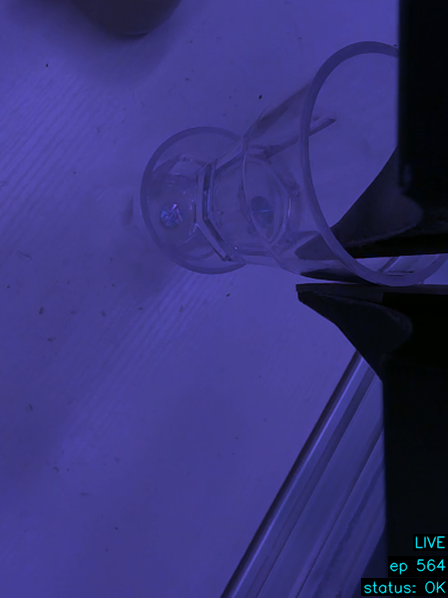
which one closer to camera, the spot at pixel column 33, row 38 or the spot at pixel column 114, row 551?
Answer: the spot at pixel column 33, row 38
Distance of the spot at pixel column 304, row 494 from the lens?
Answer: 30.0 centimeters
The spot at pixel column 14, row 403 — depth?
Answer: 22.7 centimeters
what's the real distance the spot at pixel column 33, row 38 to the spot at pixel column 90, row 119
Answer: 4.7 centimeters
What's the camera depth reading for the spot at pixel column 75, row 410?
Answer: 24.0 centimeters
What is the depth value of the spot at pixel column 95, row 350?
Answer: 24.2 centimeters
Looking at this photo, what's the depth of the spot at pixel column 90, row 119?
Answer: 23.4 centimeters
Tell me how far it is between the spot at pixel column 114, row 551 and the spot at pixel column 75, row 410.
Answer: 8.3 centimeters
